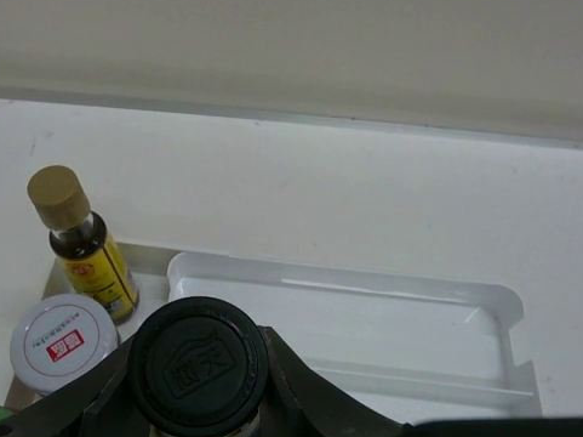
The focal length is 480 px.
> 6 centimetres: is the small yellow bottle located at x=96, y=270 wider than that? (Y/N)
N
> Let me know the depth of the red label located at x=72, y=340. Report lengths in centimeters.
27.6
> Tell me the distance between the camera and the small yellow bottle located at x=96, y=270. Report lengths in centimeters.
30.9
